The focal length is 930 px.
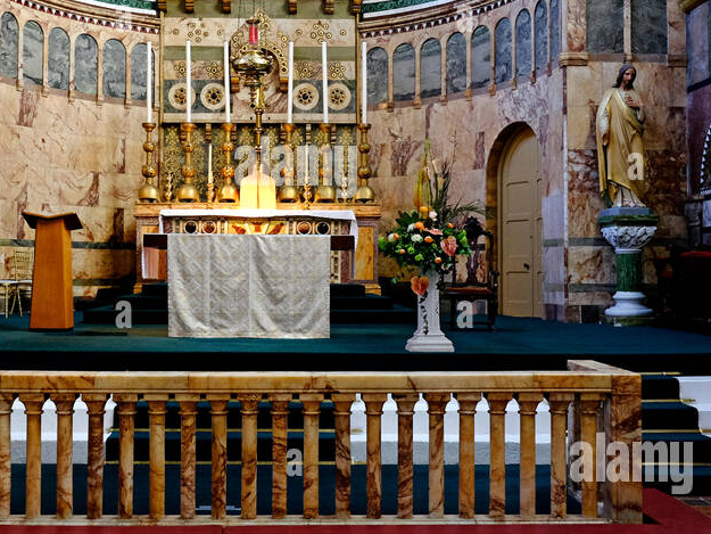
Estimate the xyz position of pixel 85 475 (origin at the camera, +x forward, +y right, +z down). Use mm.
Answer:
(5914, -1719, 1321)

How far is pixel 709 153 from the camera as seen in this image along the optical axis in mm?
12230

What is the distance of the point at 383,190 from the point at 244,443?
36.4 ft

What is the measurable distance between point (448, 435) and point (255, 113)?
8947mm

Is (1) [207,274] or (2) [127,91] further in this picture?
(2) [127,91]

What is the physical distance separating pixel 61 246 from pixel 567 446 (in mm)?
6332

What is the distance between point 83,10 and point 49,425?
9.66 metres

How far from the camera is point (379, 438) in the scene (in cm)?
452

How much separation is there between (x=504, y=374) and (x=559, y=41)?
9.30 m

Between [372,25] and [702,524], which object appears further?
[372,25]

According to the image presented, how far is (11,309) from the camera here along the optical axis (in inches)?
507

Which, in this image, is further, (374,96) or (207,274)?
(374,96)

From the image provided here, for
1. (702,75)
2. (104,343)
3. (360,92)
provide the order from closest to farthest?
1. (104,343)
2. (702,75)
3. (360,92)

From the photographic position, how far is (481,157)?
1450cm

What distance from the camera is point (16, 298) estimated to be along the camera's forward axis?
12865 millimetres

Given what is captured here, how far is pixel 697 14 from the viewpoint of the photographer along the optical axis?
1260cm

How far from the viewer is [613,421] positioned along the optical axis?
475 cm

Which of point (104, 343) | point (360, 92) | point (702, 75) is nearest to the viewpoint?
point (104, 343)

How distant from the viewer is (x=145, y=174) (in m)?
14.1

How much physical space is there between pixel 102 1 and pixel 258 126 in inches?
145

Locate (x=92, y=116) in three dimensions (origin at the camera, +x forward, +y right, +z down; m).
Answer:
(14.80, -4.26, -2.43)

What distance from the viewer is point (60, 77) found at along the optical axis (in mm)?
14373

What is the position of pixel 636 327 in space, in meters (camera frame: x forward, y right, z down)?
(11.20, 3.26, 0.69)
